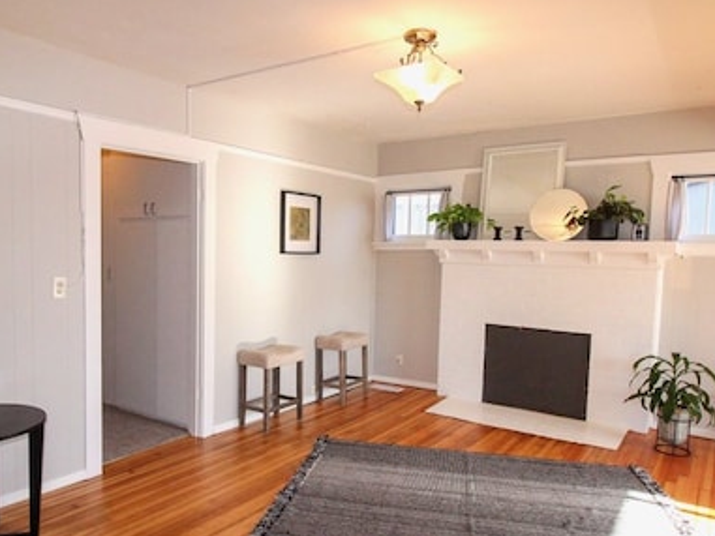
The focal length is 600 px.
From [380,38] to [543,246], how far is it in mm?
2634

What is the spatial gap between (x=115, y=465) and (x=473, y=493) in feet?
7.28

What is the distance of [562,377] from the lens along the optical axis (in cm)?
513

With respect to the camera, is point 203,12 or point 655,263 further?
point 655,263

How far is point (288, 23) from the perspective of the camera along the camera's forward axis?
299 centimetres

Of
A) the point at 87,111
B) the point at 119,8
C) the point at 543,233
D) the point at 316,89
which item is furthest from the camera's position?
the point at 543,233

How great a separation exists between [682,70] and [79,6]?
343cm

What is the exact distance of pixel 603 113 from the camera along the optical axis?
5.06 meters

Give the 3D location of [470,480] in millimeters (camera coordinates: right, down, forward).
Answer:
(674, 1303, 3649)

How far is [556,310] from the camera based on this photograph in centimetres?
522

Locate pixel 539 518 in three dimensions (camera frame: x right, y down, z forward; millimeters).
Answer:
(947, 1325, 3181)

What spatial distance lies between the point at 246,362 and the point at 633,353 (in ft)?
9.90

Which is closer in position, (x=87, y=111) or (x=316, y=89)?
(x=87, y=111)

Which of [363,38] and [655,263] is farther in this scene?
[655,263]

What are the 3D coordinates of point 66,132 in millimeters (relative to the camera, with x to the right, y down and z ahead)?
(-1646, -766, 3263)

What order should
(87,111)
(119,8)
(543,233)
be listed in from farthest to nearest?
(543,233), (87,111), (119,8)

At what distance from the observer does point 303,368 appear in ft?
16.6

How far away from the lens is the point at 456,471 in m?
3.80

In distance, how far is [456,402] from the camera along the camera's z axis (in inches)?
218

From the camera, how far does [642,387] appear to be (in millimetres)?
4791

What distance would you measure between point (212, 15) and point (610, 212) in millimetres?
3457

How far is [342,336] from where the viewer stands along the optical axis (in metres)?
5.40

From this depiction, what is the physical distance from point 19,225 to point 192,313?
1.48m
